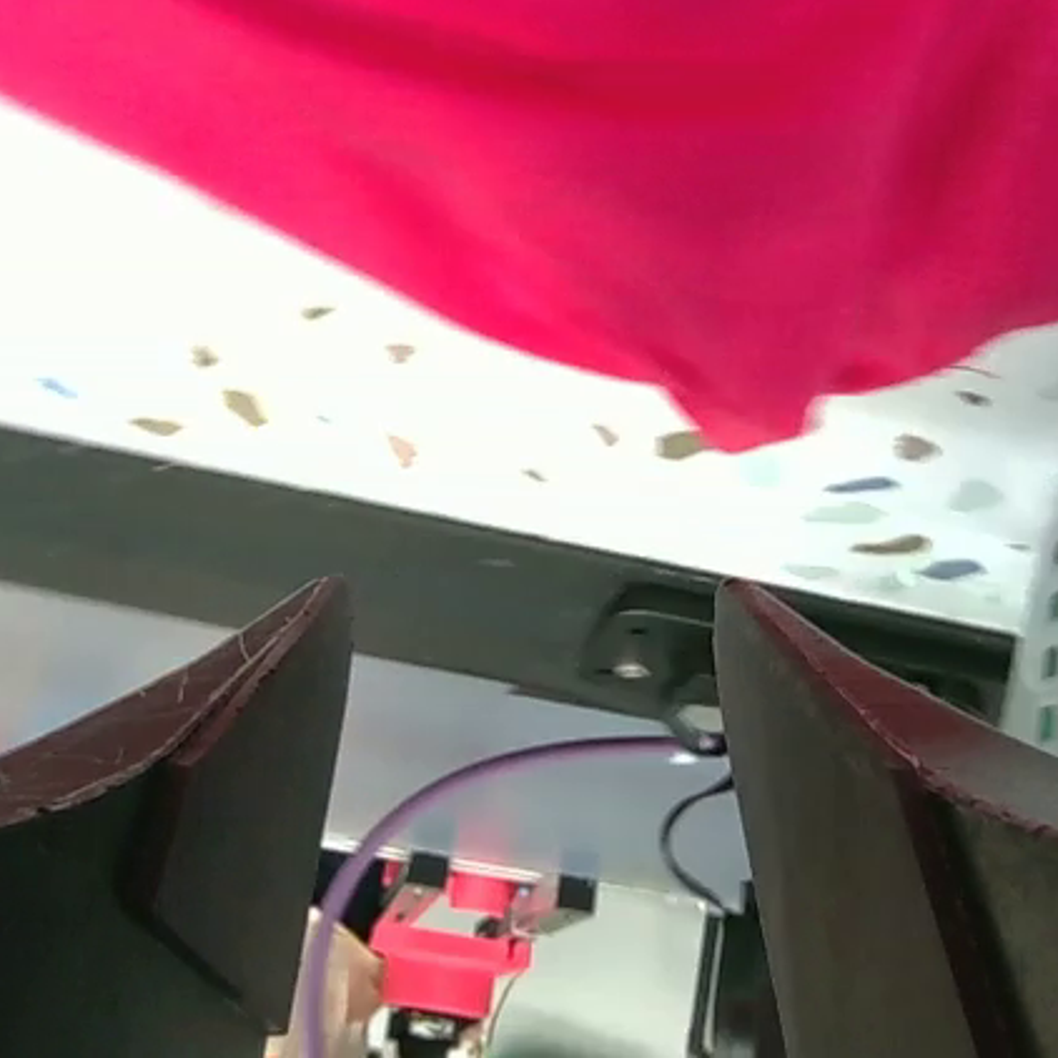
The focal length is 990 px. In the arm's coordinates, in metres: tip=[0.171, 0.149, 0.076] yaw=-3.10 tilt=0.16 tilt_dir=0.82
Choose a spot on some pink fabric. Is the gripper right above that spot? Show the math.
Pink fabric: at (750, 131)
Going straight down, the gripper lands at: (569, 299)
Offset right in the image ~ 0.027 m
Offset up in the image ~ 0.038 m
Image right, in the arm's axes = (cos(yaw), sin(yaw)) = (cos(-3.10), sin(-3.10)) = (-0.999, -0.042)
Image up, in the arm's axes = (-sin(yaw), cos(yaw)) = (0.042, -0.999)
Move = offset right * image right + offset up * image up = 0.027 * (-0.999, -0.042) + 0.038 * (0.042, -0.999) = (-0.025, -0.039) m
New position = tip + move = (0.171, 0.149) + (-0.025, -0.039) = (0.146, 0.110) m
Length of the move = sqrt((-0.025)**2 + (-0.039)**2) = 0.046 m
Lined up (within 0.02 m)? 0.046 >= 0.02, so no
